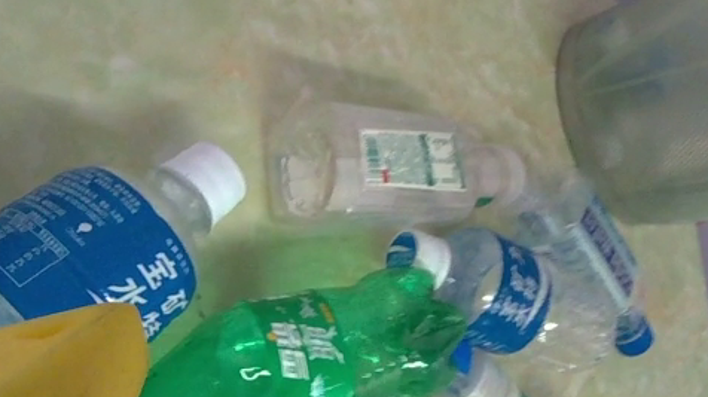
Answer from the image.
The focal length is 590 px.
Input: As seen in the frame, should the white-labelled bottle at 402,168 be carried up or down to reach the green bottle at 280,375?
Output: Down
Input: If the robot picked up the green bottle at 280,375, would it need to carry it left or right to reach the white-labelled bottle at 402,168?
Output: Right
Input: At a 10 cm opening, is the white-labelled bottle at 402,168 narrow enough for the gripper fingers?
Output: Yes
